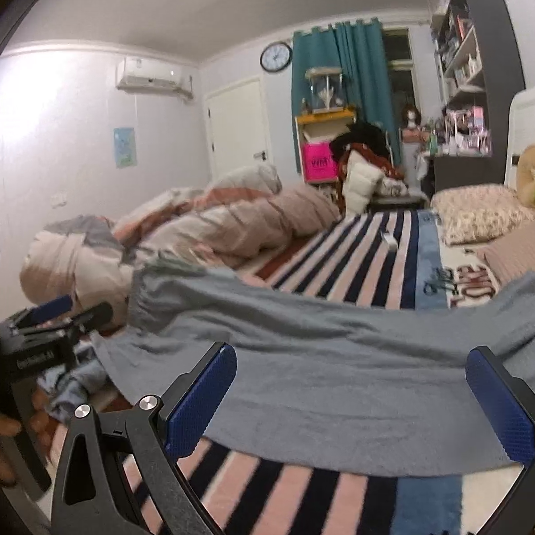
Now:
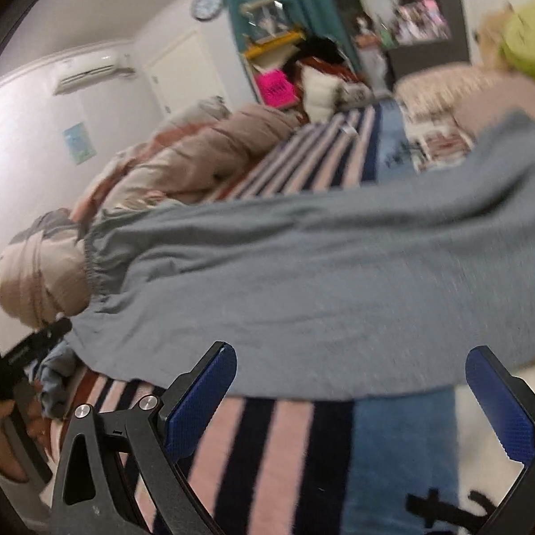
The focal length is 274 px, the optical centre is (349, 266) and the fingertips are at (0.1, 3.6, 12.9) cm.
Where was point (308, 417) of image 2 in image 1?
[363, 486]
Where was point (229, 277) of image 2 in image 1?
[290, 367]
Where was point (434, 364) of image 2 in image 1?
[452, 460]
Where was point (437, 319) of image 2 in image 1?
[457, 433]
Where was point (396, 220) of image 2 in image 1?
[434, 354]
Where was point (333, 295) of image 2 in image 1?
[383, 405]
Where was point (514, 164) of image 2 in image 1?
[527, 326]
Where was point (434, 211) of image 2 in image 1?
[463, 353]
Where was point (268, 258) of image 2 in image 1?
[325, 359]
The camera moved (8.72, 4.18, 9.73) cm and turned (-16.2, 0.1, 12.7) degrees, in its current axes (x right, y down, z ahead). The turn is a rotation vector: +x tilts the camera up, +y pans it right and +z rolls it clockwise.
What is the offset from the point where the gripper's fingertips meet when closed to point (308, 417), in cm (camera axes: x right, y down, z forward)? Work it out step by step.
Same point in image 1: (363, 486)
Lens distortion: too large to triangulate
Estimated depth: about 17.3 cm
Right of the camera: about -2.9 cm
Down from the camera: about 10.8 cm
Offset = (right, down, depth) - fingertips = (-2.9, 10.8, 17.3) - (0.1, 3.6, 12.9) = (-3.0, 7.2, 4.4) cm
Would closing now pinch that exact spot? no
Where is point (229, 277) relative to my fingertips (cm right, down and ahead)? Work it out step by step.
Same point in image 1: (290, 367)
Lens distortion: too large to triangulate
Estimated depth: about 32.7 cm
Right of the camera: about -15.3 cm
Down from the camera: about 1.4 cm
Offset = (right, down, depth) - fingertips = (-15.3, 1.4, 32.7) - (0.1, 3.6, 12.9) = (-15.4, -2.2, 19.8) cm
Would closing now pinch that exact spot? no
